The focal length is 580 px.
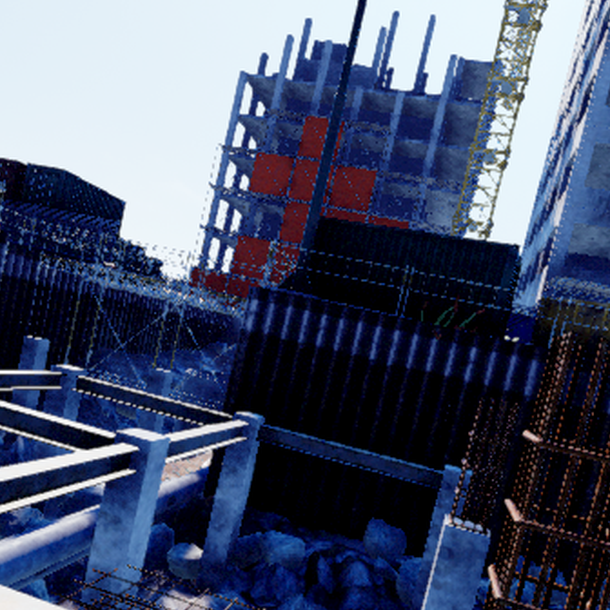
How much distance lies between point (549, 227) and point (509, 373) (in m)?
22.1

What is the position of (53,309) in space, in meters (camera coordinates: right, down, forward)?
(-11.39, 0.37, 26.85)

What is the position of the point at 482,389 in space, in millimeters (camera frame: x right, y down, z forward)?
(4519, 2206, 14558)

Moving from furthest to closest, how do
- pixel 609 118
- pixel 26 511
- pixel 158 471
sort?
pixel 609 118
pixel 26 511
pixel 158 471

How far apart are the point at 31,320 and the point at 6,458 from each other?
394 inches

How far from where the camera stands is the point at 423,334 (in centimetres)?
1520

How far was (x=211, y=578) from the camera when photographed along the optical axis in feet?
43.0

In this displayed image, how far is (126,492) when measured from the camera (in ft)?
27.9

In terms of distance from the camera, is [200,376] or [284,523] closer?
[284,523]

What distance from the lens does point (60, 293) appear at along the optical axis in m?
27.3

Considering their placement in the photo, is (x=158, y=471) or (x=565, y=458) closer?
(x=158, y=471)

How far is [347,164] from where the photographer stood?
57.6 m

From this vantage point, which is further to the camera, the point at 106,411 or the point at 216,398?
the point at 106,411

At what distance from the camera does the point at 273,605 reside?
12305mm

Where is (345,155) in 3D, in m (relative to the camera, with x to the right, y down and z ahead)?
(3.96, -13.89, 58.17)

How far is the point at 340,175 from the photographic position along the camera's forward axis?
5599 centimetres

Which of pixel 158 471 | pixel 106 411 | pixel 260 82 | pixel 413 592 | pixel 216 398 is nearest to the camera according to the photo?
pixel 158 471

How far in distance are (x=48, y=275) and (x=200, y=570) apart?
57.5 ft

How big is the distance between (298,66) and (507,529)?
6682 cm

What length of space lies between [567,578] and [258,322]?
1037cm

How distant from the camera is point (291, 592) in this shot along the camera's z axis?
41.4 ft

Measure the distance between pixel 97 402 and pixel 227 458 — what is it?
55.7 ft

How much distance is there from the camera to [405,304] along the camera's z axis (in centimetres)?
1561
